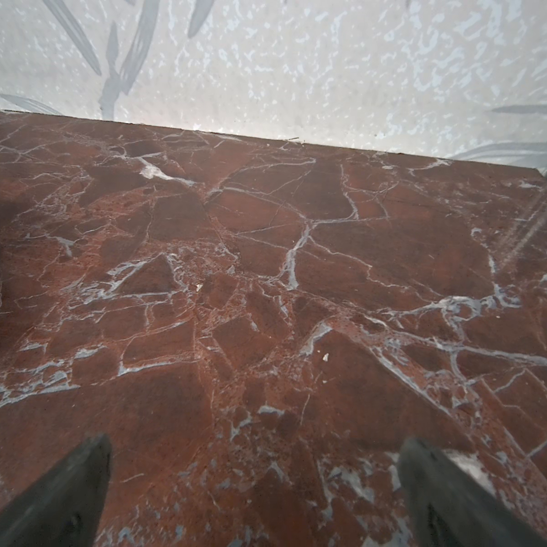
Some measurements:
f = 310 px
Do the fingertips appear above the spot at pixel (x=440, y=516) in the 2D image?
Yes.
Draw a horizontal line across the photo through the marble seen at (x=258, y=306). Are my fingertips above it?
No.
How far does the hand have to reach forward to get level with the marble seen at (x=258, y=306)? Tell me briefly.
About 12.9 centimeters, forward only.
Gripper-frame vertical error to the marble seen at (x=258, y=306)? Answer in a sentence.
Shift 3.1 centimeters down.
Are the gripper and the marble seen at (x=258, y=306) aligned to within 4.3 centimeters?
yes
